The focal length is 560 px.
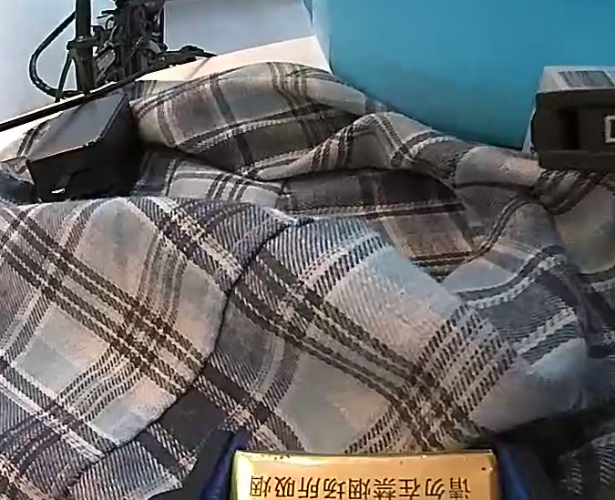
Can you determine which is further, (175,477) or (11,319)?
(11,319)

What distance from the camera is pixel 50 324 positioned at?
0.556 ft

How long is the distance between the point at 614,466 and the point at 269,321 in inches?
3.65

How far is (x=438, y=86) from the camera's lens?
22.4 centimetres

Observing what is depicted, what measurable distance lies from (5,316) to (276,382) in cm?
10.0

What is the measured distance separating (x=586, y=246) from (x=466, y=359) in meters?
0.07

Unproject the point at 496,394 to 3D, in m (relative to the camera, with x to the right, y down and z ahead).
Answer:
(0.037, 0.029, 0.104)

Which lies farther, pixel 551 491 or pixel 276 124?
pixel 276 124

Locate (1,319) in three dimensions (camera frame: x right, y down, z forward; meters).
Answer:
(-0.105, 0.021, 0.170)

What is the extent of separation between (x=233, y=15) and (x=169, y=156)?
312.2cm

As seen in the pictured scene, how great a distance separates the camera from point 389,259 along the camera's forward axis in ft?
0.42

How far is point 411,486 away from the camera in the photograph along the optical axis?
9.7 cm

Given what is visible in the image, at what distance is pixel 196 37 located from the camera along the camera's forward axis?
2.83 m

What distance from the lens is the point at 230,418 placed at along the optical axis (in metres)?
0.15

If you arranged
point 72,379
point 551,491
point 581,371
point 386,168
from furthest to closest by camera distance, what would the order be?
point 386,168, point 72,379, point 581,371, point 551,491

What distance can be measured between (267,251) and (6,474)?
0.10 metres

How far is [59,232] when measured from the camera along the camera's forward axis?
0.570ft

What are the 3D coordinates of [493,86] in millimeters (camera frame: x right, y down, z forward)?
(74, -68, 213)

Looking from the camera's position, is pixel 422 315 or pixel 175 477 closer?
pixel 422 315

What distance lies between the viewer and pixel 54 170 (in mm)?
236

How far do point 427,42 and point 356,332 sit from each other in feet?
0.45

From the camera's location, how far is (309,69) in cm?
26.6

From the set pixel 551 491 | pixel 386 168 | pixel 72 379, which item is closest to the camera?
pixel 551 491
